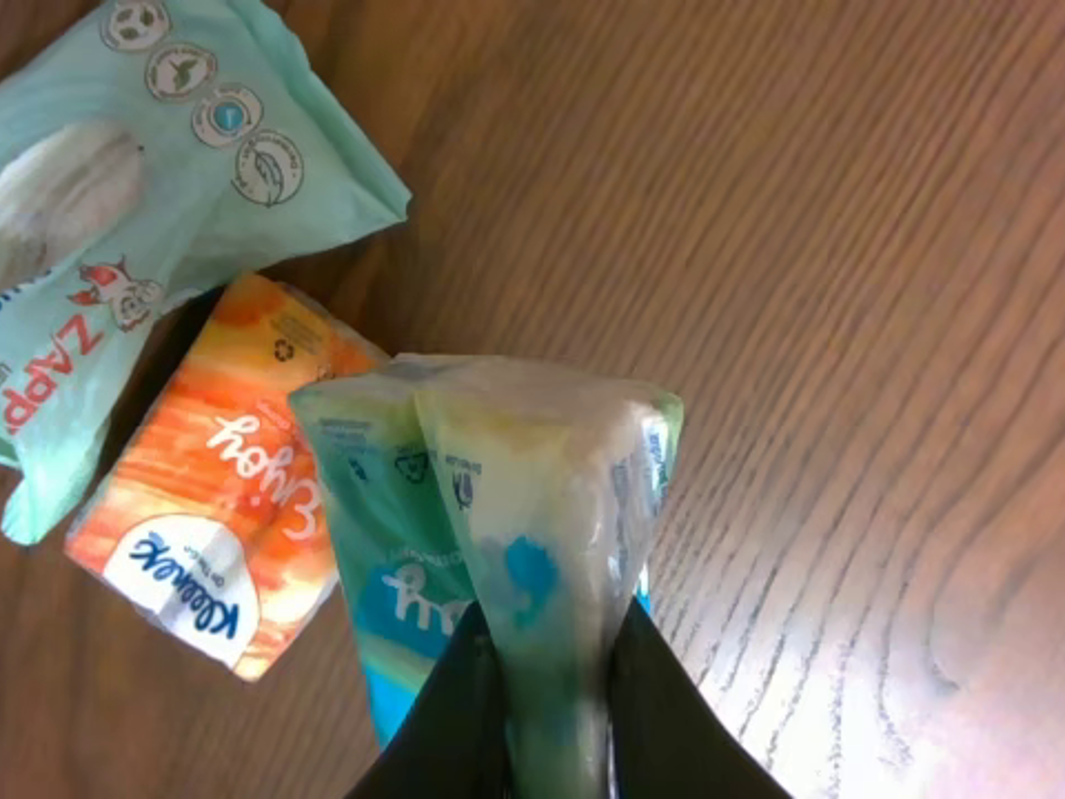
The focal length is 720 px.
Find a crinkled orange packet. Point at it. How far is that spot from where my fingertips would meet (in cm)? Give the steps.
Where the fingertips would meet: pixel (535, 660), depth ≈ 9.5 cm
Crinkled orange packet: pixel (200, 524), depth ≈ 15.5 cm
Ahead = object depth - fingertip depth = 15.5 - 9.5 = 6.0 cm
Right of the fingertips ≈ -7.3 cm
Down from the fingertips ≈ -0.7 cm
Distance = √(ahead² + right² + down²) = √(6.0² + (-7.3)² + (-0.7)²) = 9.5 cm
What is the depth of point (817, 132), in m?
0.183
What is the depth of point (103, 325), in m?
0.145
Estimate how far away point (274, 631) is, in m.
0.155
